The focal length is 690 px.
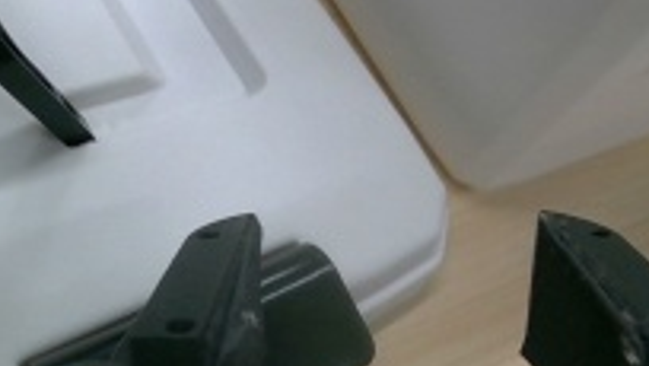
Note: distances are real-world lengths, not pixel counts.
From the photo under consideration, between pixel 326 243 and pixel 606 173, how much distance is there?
0.136 meters

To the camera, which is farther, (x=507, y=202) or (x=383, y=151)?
(x=507, y=202)

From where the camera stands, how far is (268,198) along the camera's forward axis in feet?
0.578

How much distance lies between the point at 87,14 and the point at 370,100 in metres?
0.082

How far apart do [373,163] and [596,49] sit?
0.064 metres

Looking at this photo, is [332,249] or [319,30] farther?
[319,30]

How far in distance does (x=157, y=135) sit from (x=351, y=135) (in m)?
0.054

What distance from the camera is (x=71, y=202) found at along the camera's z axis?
15.7 centimetres

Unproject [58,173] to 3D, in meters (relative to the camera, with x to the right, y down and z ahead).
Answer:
(-0.061, -0.002, 0.160)

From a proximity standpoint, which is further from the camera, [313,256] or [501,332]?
[501,332]

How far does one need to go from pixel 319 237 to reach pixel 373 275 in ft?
0.056

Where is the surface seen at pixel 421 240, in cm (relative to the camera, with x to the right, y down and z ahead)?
(2.6, 1.6, 18.7)

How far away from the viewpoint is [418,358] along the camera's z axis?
0.640 ft

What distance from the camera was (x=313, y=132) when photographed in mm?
192

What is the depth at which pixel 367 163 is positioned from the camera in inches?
7.57

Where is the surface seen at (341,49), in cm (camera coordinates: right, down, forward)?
(0.5, -4.0, 21.2)

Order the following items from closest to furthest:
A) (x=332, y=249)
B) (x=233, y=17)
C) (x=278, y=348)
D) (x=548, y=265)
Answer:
(x=548, y=265) < (x=278, y=348) < (x=332, y=249) < (x=233, y=17)

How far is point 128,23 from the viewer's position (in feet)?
0.635

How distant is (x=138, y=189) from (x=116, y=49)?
0.045 metres

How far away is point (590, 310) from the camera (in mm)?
81

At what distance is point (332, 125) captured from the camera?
196mm

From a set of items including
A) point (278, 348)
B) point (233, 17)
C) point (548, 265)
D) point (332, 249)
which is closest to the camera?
point (548, 265)

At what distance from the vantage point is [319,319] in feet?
0.490
